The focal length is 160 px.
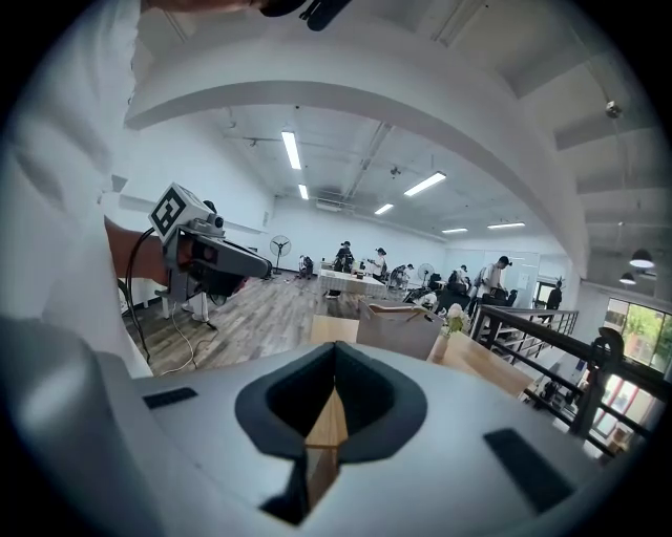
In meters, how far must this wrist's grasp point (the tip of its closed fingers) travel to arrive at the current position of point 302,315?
2.775

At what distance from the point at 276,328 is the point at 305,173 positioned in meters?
4.077

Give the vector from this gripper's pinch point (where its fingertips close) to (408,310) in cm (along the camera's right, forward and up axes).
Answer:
(27.1, 42.5, -10.8)

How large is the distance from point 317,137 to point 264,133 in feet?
3.568

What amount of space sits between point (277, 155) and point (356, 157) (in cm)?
186.3

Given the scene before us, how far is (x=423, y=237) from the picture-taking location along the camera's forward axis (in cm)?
585.1

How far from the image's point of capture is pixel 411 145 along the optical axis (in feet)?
8.154

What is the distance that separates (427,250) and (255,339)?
6483mm

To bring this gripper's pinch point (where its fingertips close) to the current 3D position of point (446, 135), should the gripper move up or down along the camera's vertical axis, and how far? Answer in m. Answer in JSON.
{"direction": "up", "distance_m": 0.961}

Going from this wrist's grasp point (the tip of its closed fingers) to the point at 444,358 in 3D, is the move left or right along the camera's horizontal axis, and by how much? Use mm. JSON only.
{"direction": "right", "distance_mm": 616}

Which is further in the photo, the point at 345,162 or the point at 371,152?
the point at 345,162

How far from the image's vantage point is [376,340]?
24.27 inches

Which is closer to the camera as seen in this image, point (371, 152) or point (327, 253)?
point (371, 152)

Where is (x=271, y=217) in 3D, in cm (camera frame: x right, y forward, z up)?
(-248.8, 571.8, 188.8)

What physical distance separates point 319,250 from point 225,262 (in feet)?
18.840

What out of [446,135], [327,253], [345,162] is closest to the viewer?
[446,135]

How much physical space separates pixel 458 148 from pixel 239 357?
8.761 ft

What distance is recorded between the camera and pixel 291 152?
2.331 meters

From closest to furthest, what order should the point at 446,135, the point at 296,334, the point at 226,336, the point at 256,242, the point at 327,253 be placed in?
1. the point at 446,135
2. the point at 226,336
3. the point at 296,334
4. the point at 256,242
5. the point at 327,253

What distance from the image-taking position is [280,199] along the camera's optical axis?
567.8cm

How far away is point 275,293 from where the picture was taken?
3.545 meters

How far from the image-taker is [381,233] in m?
5.846

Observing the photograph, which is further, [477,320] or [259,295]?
[259,295]

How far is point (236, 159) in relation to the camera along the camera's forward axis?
284.1 cm

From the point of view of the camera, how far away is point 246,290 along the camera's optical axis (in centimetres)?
328.5

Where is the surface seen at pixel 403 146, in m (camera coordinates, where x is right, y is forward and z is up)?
(1.355, 2.578, 2.410)

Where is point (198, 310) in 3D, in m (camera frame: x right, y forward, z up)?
(-1.821, 1.678, -0.593)
